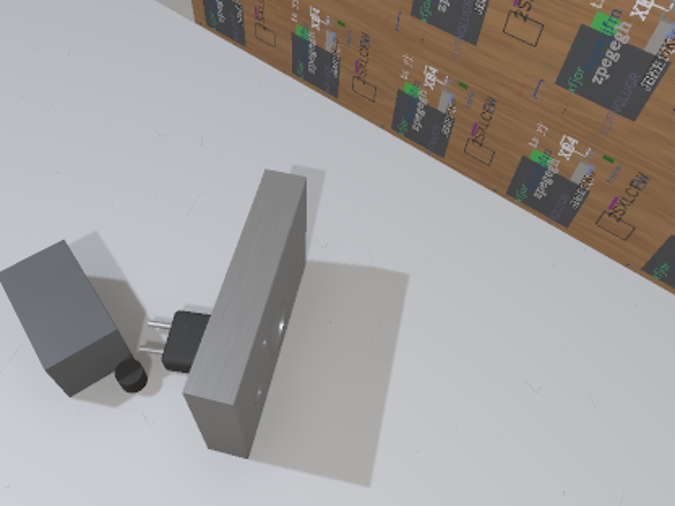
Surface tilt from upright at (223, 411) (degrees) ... 1 degree
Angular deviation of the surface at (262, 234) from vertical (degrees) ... 90 degrees
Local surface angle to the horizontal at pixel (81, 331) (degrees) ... 0 degrees
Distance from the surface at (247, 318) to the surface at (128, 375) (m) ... 0.12 m
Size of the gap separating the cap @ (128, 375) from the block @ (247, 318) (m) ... 0.05 m
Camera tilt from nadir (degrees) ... 34 degrees
